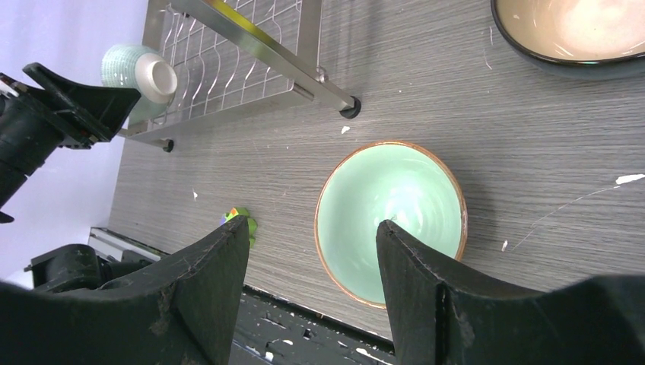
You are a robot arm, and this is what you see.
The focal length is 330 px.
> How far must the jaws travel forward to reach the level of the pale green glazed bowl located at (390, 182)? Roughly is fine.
Approx. 95 mm.
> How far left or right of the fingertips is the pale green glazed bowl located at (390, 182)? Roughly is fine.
63 mm right.
